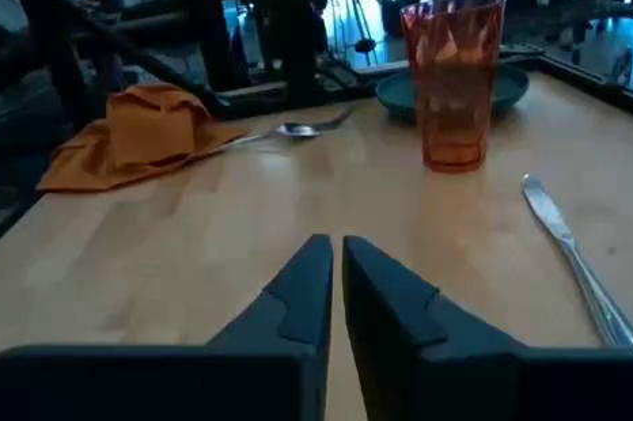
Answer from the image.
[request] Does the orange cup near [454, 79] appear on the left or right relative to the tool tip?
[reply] Right.
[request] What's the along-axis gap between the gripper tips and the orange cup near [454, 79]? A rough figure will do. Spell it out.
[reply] Thirty-two centimetres.
